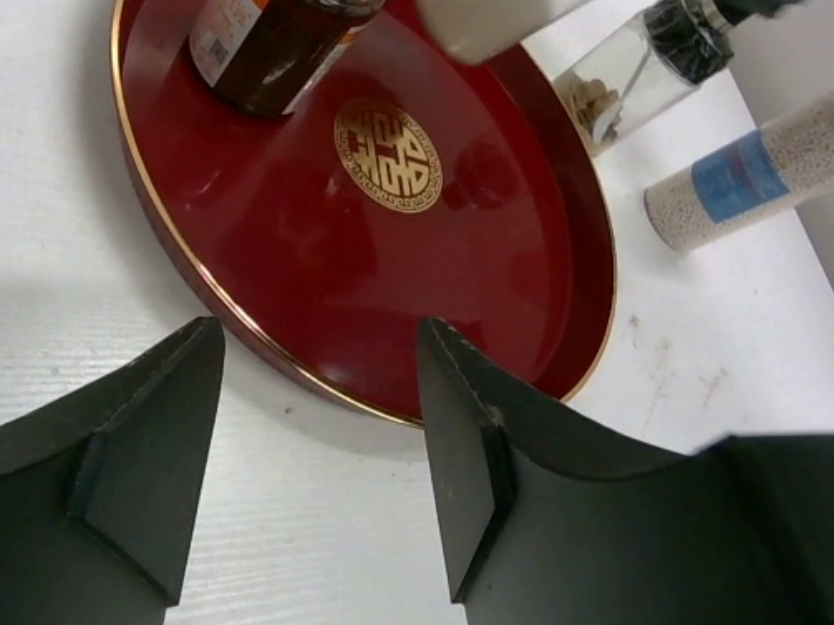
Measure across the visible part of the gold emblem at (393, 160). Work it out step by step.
Real size: about 6.9 cm
Edges: (341, 109), (434, 201)
Size in the image = sqrt((434 - 341)^2 + (201 - 109)^2) = 131 px
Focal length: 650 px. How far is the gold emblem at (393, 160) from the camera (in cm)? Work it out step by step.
Depth = focal length * real size / size in the image = 650 * 6.9 / 131 = 34.2 cm
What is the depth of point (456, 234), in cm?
34.5
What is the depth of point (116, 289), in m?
0.234
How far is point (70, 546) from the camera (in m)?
0.069
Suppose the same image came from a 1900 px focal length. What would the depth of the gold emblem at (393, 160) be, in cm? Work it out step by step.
Depth = focal length * real size / size in the image = 1900 * 6.9 / 131 = 100.1 cm
